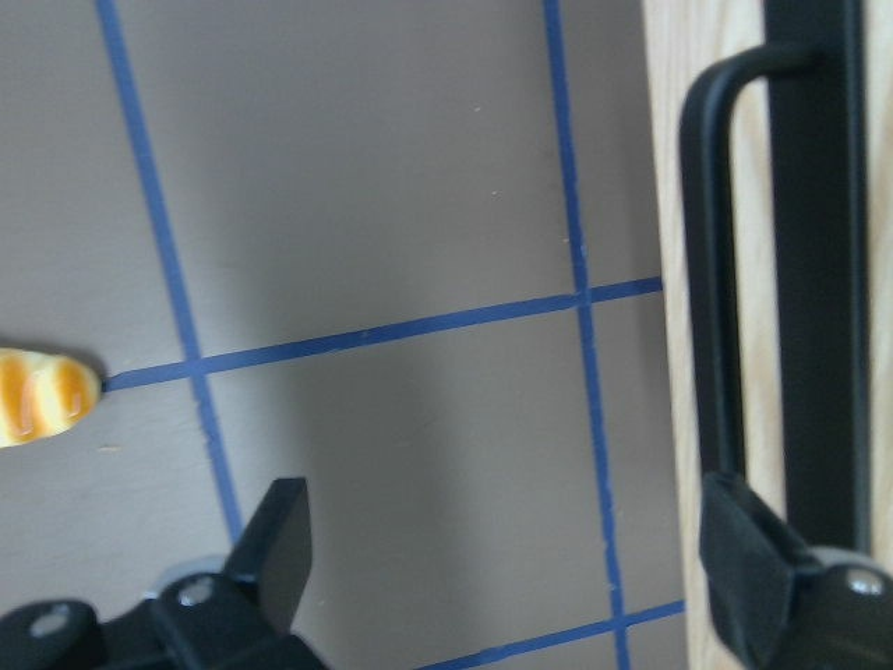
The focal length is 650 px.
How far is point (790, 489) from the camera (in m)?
0.196
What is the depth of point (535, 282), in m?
0.410
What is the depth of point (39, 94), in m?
0.341
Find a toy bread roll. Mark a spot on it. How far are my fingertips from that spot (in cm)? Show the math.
Where the fingertips would meet: at (504, 491), depth ~ 15.9 cm
Toy bread roll: at (42, 394), depth ~ 34.5 cm
Forward = object depth - fingertip depth = 34.5 - 15.9 = 18.6 cm
Right of the fingertips ~ -23.2 cm
Down from the fingertips ~ -0.6 cm
Straight-line distance = sqrt(forward**2 + right**2 + down**2) = sqrt(18.6**2 + (-23.2)**2 + (-0.6)**2) = 29.7 cm
